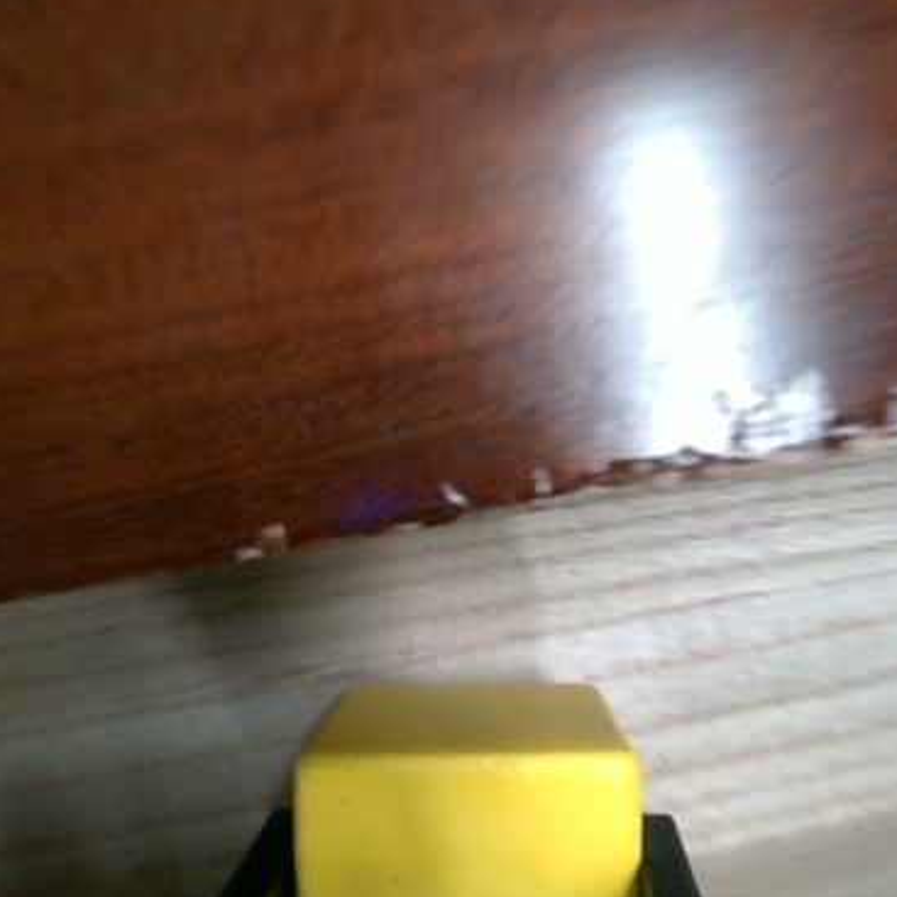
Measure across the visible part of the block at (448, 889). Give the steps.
True size ≈ 4.8 cm
Edges: (296, 889), (636, 889)
Size in the image = 636 - 296 = 340 px
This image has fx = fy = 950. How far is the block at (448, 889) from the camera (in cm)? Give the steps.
Distance from the camera = focal length * true size / size in the image = 950 * 4.8 / 340 = 13.4 cm
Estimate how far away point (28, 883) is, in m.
0.188
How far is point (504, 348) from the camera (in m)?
0.108
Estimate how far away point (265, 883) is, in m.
0.133
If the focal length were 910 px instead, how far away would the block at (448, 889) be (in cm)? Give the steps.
Distance from the camera = focal length * true size / size in the image = 910 * 4.8 / 340 = 12.8 cm
